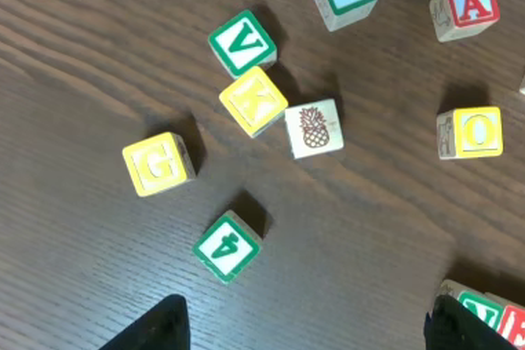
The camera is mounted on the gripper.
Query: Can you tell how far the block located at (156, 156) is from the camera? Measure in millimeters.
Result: Approximately 258 millimeters.
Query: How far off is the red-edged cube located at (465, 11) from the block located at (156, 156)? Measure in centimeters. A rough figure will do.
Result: It comes to 20 centimeters.
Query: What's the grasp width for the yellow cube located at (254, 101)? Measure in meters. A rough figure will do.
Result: About 0.03 meters across.
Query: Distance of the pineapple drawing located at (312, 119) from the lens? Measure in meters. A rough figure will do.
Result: 0.26 meters from the camera.
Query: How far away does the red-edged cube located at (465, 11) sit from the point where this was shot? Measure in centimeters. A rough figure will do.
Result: 27 centimeters or so.
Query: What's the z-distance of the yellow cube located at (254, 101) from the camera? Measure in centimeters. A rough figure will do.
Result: That's 26 centimeters.
